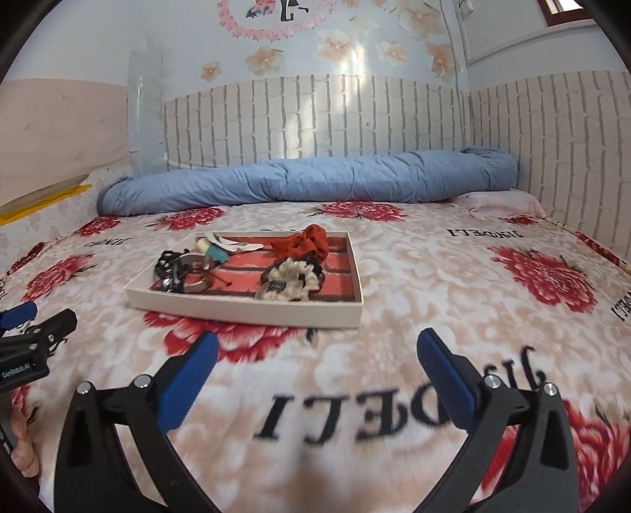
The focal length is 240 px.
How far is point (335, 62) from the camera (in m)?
0.98
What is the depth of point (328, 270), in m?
0.39
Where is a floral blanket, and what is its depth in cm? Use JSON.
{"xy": [305, 421], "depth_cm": 15.9}
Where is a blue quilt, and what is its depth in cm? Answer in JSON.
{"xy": [432, 175], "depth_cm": 79.3}
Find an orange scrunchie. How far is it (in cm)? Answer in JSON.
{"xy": [294, 246], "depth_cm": 42.8}
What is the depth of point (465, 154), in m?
0.81
